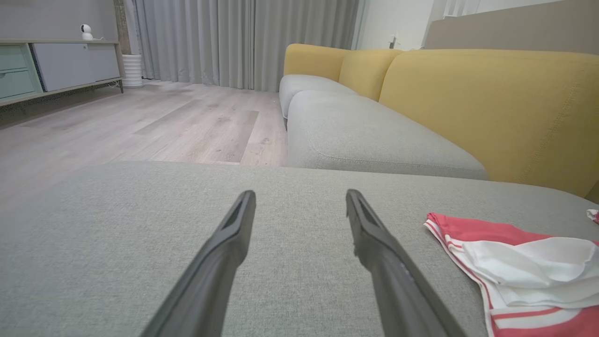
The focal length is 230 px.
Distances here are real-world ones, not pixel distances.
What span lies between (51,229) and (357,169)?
559 mm

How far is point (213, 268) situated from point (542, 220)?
47.4 cm

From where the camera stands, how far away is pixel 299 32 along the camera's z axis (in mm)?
3169

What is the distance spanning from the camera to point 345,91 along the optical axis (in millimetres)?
1725

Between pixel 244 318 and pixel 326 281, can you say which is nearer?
pixel 244 318

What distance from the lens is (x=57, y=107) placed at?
1.750 metres

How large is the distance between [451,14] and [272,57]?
237.8 cm

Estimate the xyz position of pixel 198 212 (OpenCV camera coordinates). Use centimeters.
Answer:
(-11.9, 4.0, 26.9)

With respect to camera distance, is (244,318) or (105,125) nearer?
(244,318)

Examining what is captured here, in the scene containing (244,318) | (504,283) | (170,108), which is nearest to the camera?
(244,318)

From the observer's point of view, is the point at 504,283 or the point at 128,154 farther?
the point at 128,154

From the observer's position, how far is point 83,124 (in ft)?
4.845

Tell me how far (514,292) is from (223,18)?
3820 mm

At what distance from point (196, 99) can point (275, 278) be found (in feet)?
8.794

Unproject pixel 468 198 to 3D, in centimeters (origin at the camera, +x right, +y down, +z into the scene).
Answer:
(27.7, 3.3, 36.8)

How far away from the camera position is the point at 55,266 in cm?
19.1

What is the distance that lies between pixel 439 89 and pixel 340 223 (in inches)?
39.61

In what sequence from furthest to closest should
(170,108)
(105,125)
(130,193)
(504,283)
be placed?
(170,108)
(105,125)
(130,193)
(504,283)

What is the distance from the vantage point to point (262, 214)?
0.907 feet

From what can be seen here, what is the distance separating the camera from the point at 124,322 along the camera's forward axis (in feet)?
0.518

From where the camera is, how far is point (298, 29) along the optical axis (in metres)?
3.152

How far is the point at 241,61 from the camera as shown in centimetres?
328.4

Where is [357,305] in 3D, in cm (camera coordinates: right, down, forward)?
(4.8, 10.4, 18.6)
